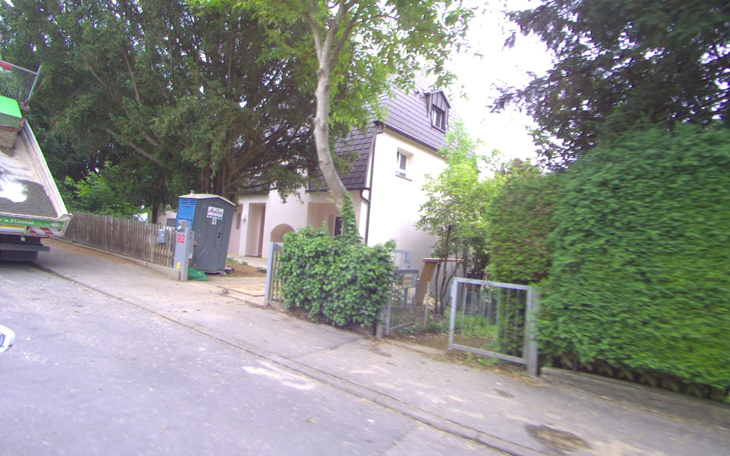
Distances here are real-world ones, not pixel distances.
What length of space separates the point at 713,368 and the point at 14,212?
438 inches

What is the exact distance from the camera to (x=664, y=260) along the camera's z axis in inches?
157

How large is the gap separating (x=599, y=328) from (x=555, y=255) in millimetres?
1000

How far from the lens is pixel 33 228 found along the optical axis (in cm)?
726

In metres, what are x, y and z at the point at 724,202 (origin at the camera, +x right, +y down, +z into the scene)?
(3.58, -0.34, 3.75)

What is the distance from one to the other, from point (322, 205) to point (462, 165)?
744 centimetres

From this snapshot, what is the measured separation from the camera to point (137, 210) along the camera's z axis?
1408 cm

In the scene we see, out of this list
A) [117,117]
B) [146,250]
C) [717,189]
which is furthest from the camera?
[117,117]

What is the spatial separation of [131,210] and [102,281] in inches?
308

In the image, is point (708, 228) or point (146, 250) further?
point (146, 250)

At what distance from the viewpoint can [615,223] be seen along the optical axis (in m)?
4.24

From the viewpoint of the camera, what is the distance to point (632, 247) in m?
4.12

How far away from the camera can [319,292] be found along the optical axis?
626 cm

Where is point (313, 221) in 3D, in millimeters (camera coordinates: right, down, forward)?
(-2448, -748, 17208)

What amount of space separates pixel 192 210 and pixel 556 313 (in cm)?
925

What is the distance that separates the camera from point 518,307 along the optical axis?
5.27m

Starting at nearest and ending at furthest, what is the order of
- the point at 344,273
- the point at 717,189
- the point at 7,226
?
the point at 717,189 → the point at 344,273 → the point at 7,226

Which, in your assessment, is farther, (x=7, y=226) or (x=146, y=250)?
(x=146, y=250)

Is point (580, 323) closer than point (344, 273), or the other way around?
point (580, 323)

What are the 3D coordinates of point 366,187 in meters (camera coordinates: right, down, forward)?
(-0.01, -1.90, 14.65)

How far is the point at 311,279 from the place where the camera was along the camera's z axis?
6412 mm

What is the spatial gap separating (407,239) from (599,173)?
1285 centimetres

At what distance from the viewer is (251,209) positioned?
20292 mm
